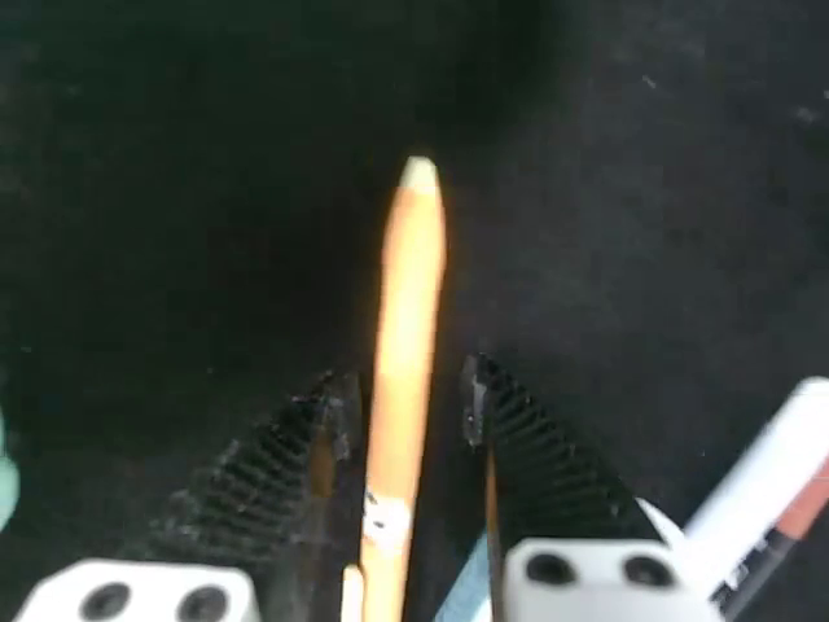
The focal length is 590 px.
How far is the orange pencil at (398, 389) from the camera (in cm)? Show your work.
Real span ≈ 1.1 cm
Opposite edges: (373, 387), (428, 393)
Span in the image = √((428 - 373)² + (393 - 387)²) = 55 px
Distance = focal length × real span / span in the image = 590 × 1.1 / 55 = 11.8 cm
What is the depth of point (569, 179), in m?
0.12
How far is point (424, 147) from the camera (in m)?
0.11
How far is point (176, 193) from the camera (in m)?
0.11
